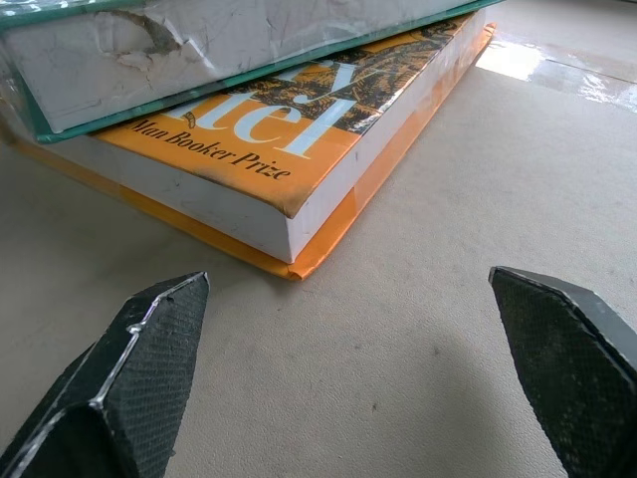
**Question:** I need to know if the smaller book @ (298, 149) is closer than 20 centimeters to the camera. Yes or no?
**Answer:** Yes.

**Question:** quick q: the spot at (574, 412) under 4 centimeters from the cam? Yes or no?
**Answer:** No.

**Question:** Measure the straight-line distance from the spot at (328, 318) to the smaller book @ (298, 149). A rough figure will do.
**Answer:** 5 centimeters.

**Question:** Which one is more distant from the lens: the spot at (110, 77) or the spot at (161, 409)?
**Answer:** The spot at (110, 77).

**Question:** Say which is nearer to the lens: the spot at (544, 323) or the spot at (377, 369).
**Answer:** The spot at (544, 323).

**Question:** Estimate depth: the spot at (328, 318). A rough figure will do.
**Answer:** 12 centimeters.

